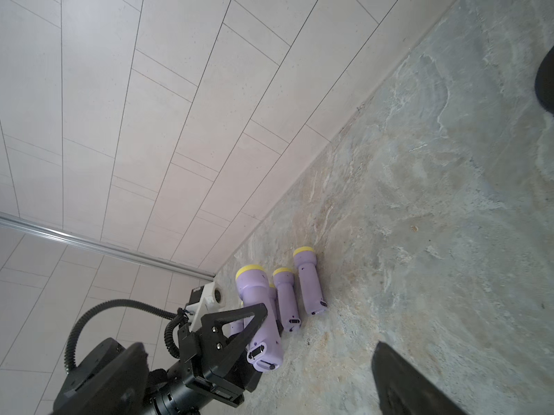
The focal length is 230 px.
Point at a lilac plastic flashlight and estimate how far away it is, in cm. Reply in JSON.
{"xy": [304, 254], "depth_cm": 48.0}
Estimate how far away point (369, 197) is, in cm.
41.9
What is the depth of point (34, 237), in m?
0.770
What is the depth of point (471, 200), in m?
0.284
